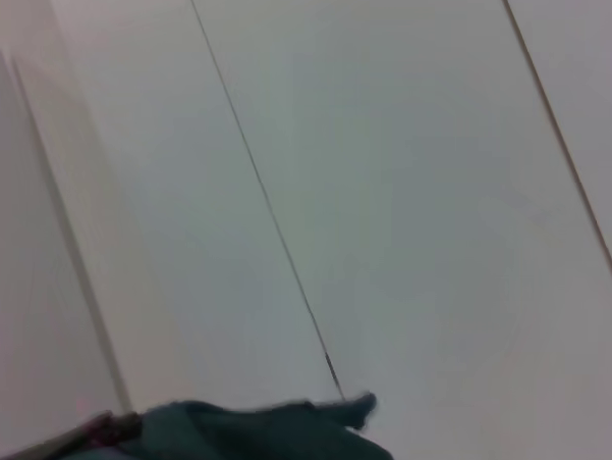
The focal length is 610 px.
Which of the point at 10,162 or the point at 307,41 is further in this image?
the point at 10,162

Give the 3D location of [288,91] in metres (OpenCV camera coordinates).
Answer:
(-0.020, -0.157, 0.702)

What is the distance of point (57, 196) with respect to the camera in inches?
58.61

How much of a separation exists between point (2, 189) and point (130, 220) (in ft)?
1.686

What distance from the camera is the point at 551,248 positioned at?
0.510m

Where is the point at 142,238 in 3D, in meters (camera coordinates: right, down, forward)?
(-0.294, 0.015, 1.112)

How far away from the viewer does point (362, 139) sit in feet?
2.082

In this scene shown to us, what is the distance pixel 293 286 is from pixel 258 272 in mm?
76

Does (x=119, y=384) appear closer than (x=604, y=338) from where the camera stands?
No

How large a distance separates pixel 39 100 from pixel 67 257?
37.4 centimetres

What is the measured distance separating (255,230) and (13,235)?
881 millimetres

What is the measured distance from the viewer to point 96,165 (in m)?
1.198

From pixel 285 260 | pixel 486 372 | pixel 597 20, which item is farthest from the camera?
pixel 285 260

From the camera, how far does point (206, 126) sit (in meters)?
0.855

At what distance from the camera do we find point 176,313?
42.45 inches

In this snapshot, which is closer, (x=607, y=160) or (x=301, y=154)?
(x=607, y=160)

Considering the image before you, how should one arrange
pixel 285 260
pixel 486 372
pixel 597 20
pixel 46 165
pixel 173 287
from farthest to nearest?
1. pixel 46 165
2. pixel 173 287
3. pixel 285 260
4. pixel 486 372
5. pixel 597 20

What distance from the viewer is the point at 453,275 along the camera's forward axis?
0.590m

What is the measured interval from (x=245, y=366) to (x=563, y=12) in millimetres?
662

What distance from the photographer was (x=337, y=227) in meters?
0.697

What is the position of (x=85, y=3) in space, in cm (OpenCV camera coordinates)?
(-37.1, -38.0, 105.1)

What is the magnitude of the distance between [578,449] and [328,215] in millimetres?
339

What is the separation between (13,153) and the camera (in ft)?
4.861
